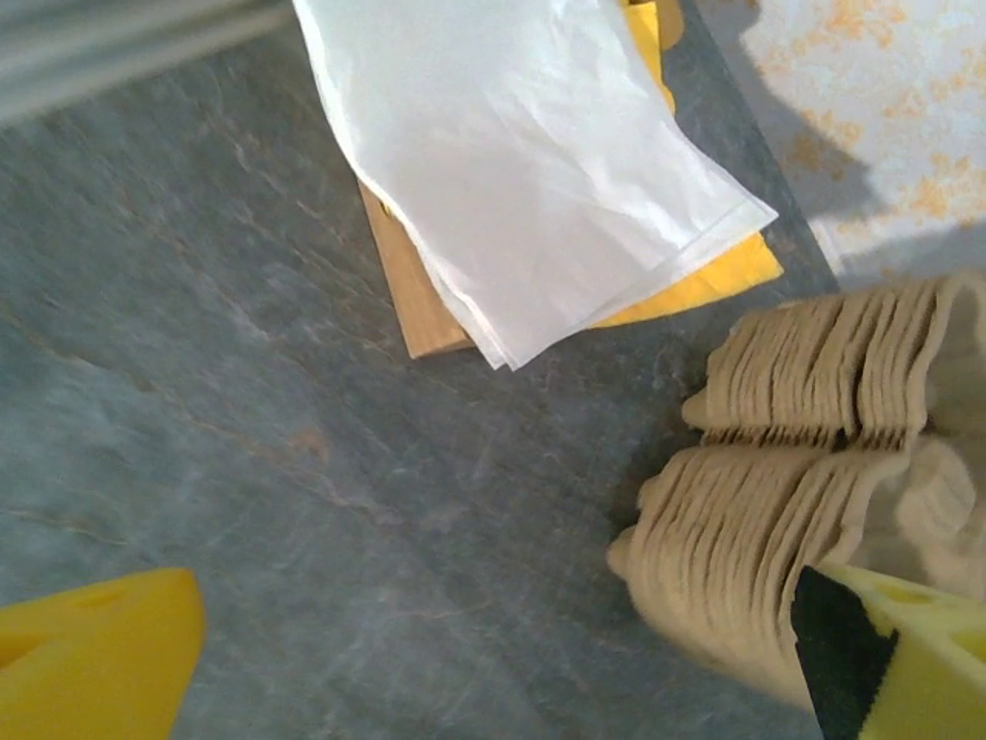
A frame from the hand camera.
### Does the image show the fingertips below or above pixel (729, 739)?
Above

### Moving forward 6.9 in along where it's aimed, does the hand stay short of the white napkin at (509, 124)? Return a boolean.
True

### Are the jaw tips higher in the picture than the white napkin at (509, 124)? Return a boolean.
False

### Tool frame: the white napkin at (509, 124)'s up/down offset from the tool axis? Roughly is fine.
2 in up

